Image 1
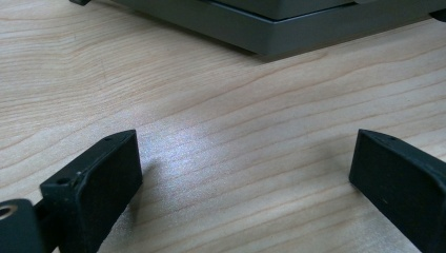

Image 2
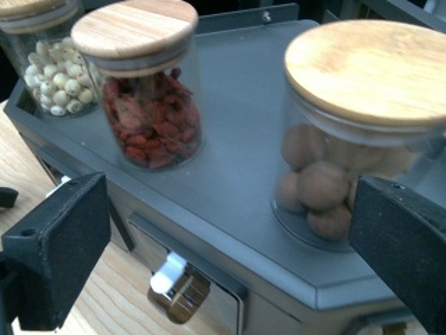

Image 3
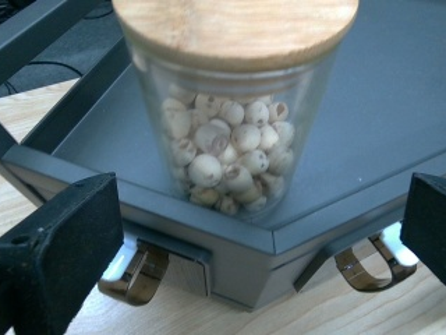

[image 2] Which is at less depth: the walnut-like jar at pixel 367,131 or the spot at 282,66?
The walnut-like jar at pixel 367,131.
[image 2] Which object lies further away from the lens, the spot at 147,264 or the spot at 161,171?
The spot at 147,264.
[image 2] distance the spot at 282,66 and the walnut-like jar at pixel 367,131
210mm.
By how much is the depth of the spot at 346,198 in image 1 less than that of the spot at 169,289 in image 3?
126mm.
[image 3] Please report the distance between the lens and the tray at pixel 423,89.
209mm.
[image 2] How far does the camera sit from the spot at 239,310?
161mm.
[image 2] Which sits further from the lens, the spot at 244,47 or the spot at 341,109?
The spot at 244,47.
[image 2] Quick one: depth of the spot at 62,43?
218mm.
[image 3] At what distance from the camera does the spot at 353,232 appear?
133mm.
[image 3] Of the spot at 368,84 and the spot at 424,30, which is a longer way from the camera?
The spot at 424,30.
